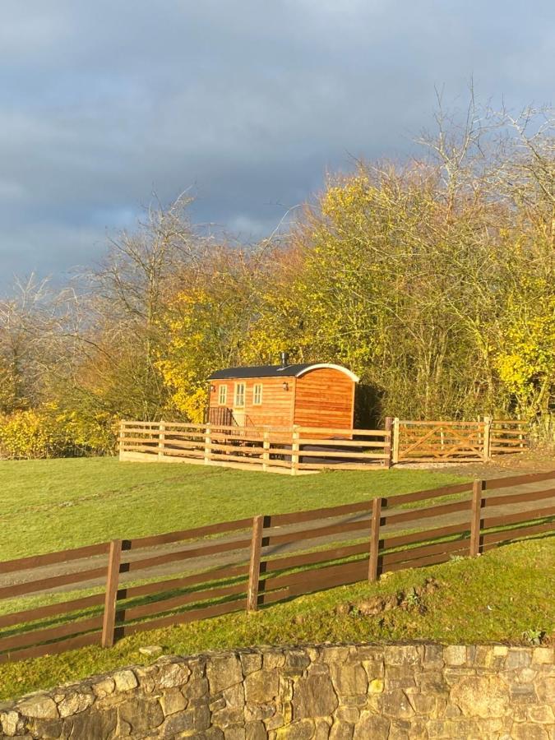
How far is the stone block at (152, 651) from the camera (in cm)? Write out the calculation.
Endpoints: (138, 651), (162, 651)
Actual size ≈ 22.9 cm
Size in the image = 162 − 138 = 24 px
Focal length ≈ 690 px
Distance = focal length × actual size / size in the image = 690 × 22.9 / 24 = 658.4 cm
